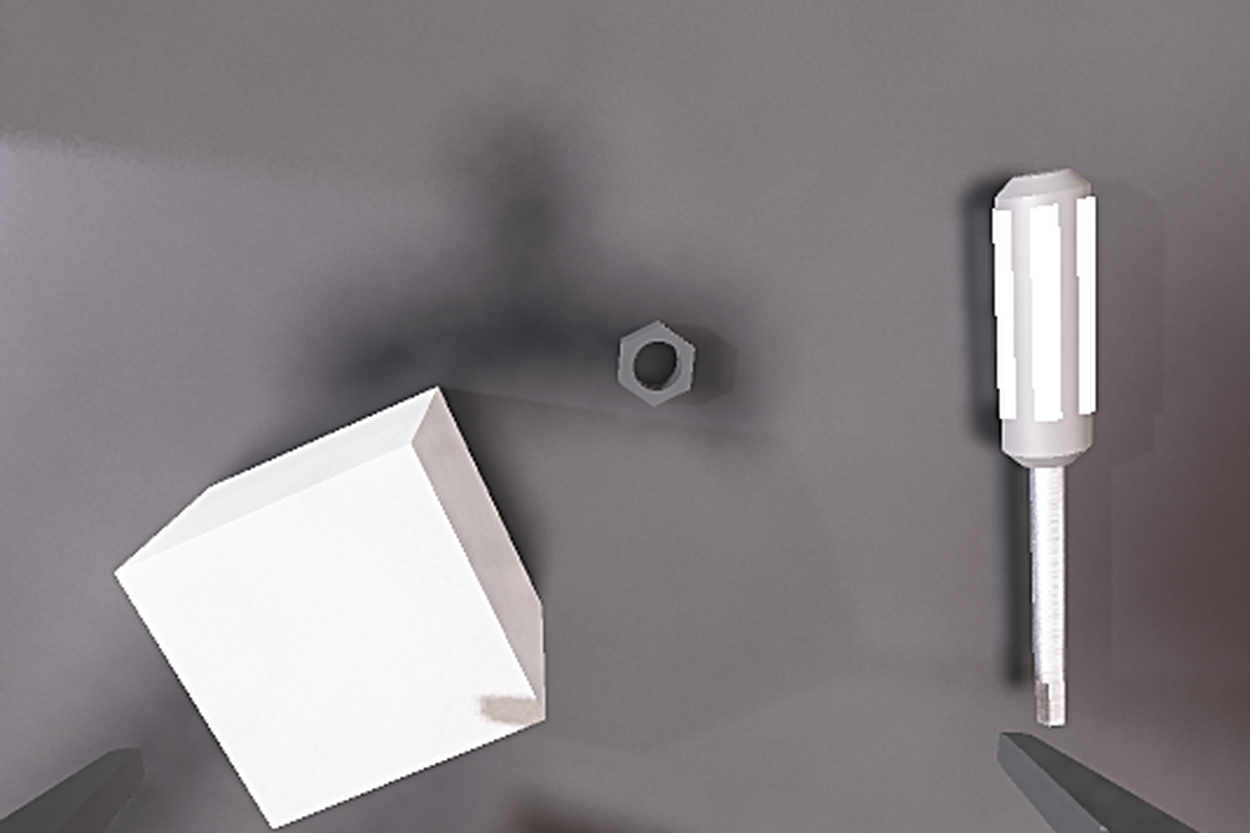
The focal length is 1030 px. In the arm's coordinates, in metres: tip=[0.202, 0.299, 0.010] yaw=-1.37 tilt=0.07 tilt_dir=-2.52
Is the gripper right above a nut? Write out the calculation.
Nut: pixel (668, 387)
Spot straight below the gripper: (554, 549)
Offset right in the image ≈ 0.021 m
Offset up in the image ≈ 0.032 m
Image right, in the arm's axes = (cos(yaw), sin(yaw)) = (cos(-1.37), sin(-1.37)) = (0.199, -0.980)
Image up, in the arm's axes = (-sin(yaw), cos(yaw)) = (0.980, 0.199)
Move = offset right × image right + offset up × image up = 0.021 × (0.199, -0.980) + 0.032 × (0.980, 0.199) = (0.036, -0.014) m
Goal = tip + move = (0.202, 0.299) + (0.036, -0.014) = (0.238, 0.285) m
Length of the move = √(0.036² + (-0.014)²) = 0.039 m
Lined up (within 0.02 m)? 0.039 ≥ 0.02, so no
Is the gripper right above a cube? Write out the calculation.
Cube: pixel (347, 611)
Spot straight below the gripper: (554, 549)
Offset right in the image ≈ -0.032 m
Offset up in the image ≈ 0.008 m, ignoring height (the point only appears below the landing spot because of the viewpoint)
Image right, in the arm's axes = (cos(yaw), sin(yaw)) = (cos(-1.37), sin(-1.37)) = (0.199, -0.980)
Image up, in the arm's axes = (-sin(yaw), cos(yaw)) = (0.980, 0.199)
Move = offset right × image right + offset up × image up = -0.032 × (0.199, -0.980) + 0.008 × (0.980, 0.199) = (0.001, 0.033) m
Goal = tip + move = (0.202, 0.299) + (0.001, 0.033) = (0.203, 0.332) m
Length of the move = √(0.001² + 0.033²) = 0.033 m
Lined up (within 0.02 m)? 0.033 ≥ 0.02, so no
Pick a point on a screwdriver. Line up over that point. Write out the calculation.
Screwdriver: pixel (1045, 380)
Spot straight below the gripper: (554, 549)
Offset right in the image ≈ 0.087 m
Offset up in the image ≈ 0.034 m
Image right, in the arm's axes = (cos(yaw), sin(yaw)) = (cos(-1.37), sin(-1.37)) = (0.199, -0.980)
Image up, in the arm's axes = (-sin(yaw), cos(yaw)) = (0.980, 0.199)
Move = offset right × image right + offset up × image up = 0.087 × (0.199, -0.980) + 0.034 × (0.980, 0.199) = (0.051, -0.078) m
Goal = tip + move = (0.202, 0.299) + (0.051, -0.078) = (0.253, 0.221) m
Length of the move = √(0.051² + (-0.078)²) = 0.093 m
Lined up before moving (within 0.02 m)? 0.093 ≥ 0.02, so no
